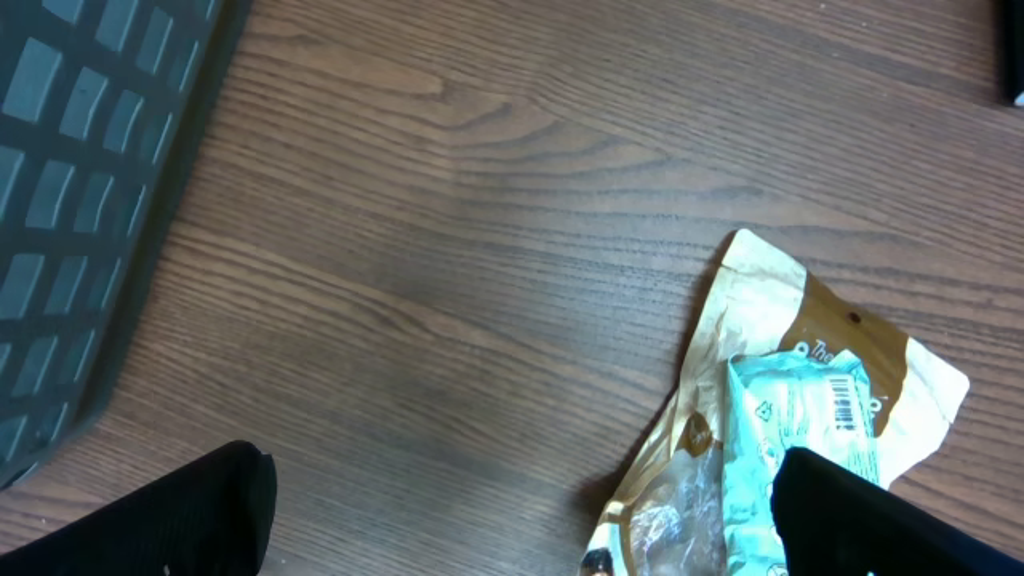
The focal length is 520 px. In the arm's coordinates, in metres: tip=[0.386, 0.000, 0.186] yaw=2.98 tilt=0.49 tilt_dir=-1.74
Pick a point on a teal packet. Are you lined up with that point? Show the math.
Teal packet: at (797, 400)
Going straight down, the gripper lands at: (510, 361)
Gap right in the image ≈ 0.132 m
Gap up in the image ≈ -0.011 m
Image right, in the arm's axes = (cos(yaw), sin(yaw)) = (cos(2.98), sin(2.98)) = (-0.987, 0.161)
Image up, in the arm's axes = (-sin(yaw), cos(yaw)) = (-0.161, -0.987)
Move = gap right × image right + gap up × image up = 0.132 × (-0.987, 0.161) + (-0.011) × (-0.161, -0.987) = (-0.129, 0.032) m
New position = tip + move = (0.386, 0.000) + (-0.129, 0.032) = (0.257, 0.032) m
Length of the move = √((-0.129)² + 0.032²) = 0.133 m
Lined up (within 0.02 m)? 0.133 ≥ 0.02, so no
